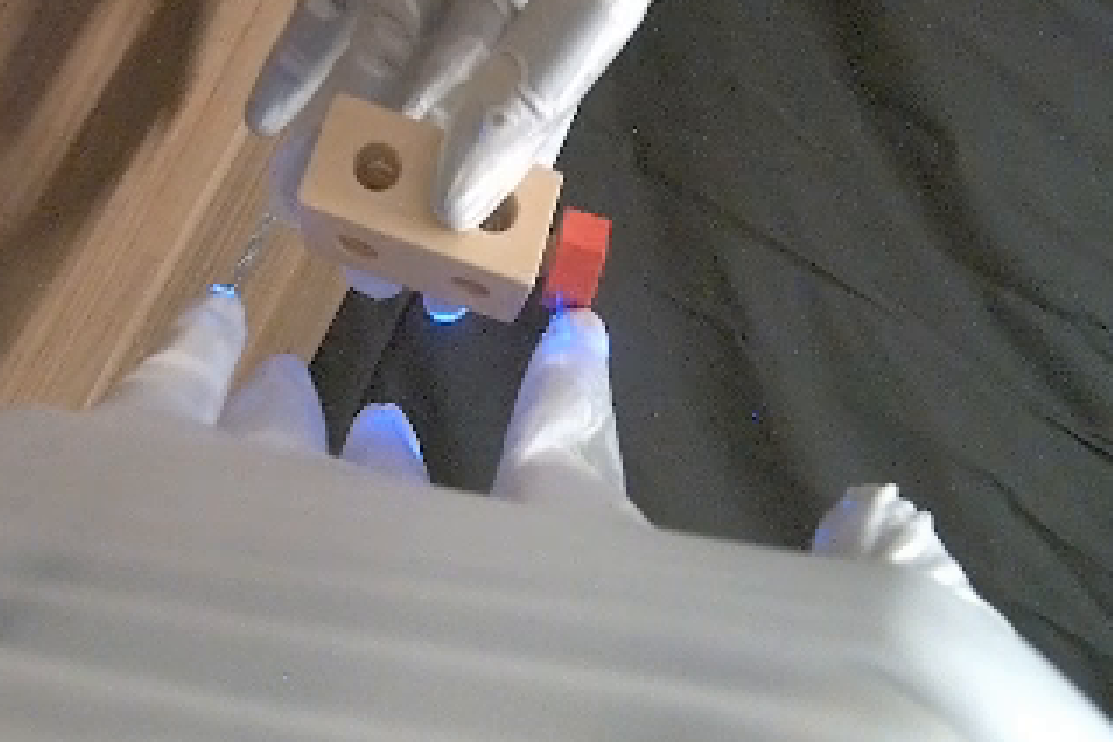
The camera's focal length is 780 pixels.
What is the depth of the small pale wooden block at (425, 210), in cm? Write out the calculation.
Real span ≈ 6.1 cm
Edge pixels: (311, 168), (543, 255)
Apparent span = √((543 − 311)² + (255 − 168)²) = 248 px
Distance = focal length × real span ÷ apparent span = 780 × 6.1 ÷ 248 = 19.2 cm
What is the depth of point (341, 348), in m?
0.683
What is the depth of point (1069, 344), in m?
0.730
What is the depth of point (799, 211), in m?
0.736
